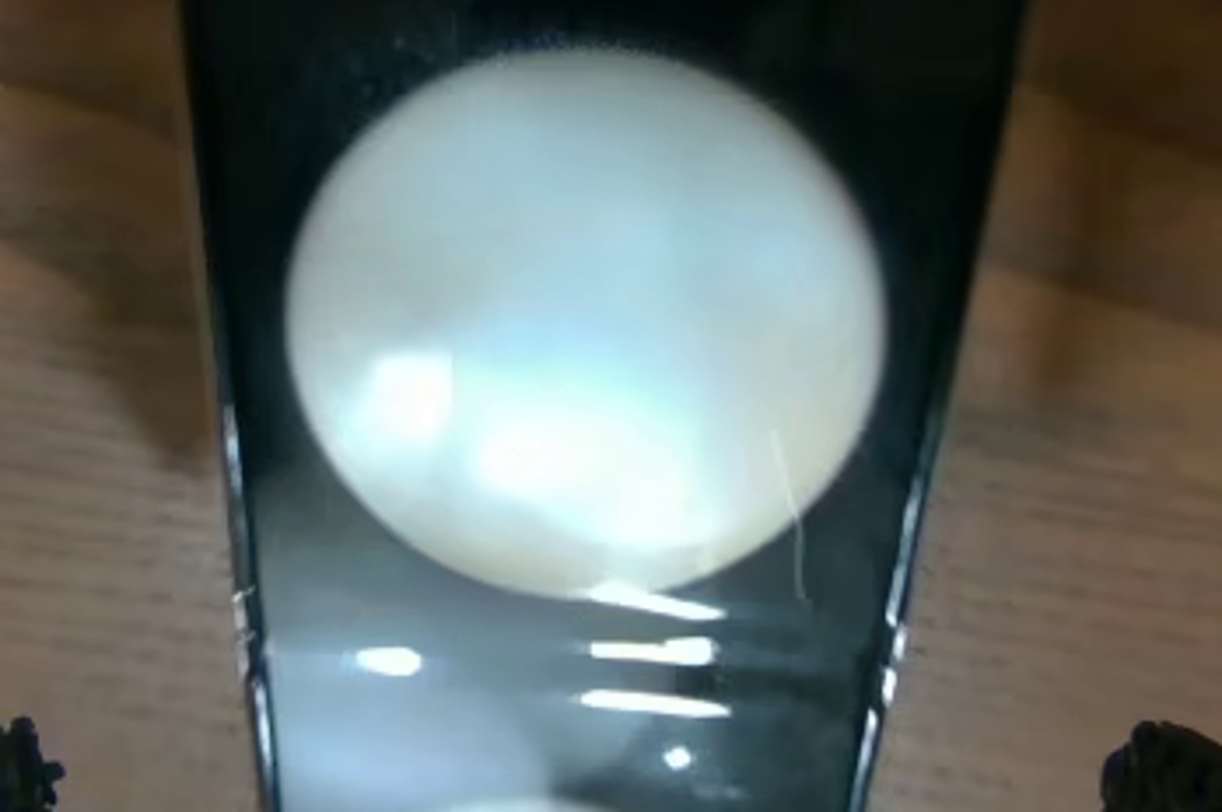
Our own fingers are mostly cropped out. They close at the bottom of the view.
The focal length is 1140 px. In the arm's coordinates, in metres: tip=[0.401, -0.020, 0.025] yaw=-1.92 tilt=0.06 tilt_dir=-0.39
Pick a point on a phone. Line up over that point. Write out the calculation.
Phone: pixel (607, 19)
Spot straight below the gripper: (563, 612)
Gap right in the image ≈ 0.004 m
Gap up in the image ≈ 0.060 m
Image right, in the arm's axes = (cos(yaw), sin(yaw)) = (cos(-1.92), sin(-1.92)) = (-0.342, -0.940)
Image up, in the arm's axes = (-sin(yaw), cos(yaw)) = (0.940, -0.342)
Move = gap right × image right + gap up × image up = 0.004 × (-0.342, -0.940) + 0.060 × (0.940, -0.342) = (0.055, -0.024) m
Target = tip + move = (0.401, -0.020) + (0.055, -0.024) = (0.456, -0.044) m
Distance to move = √(0.055² + (-0.024)²) = 0.060 m
Lined up before moving (within 0.02 m)? 0.060 ≥ 0.02, so no
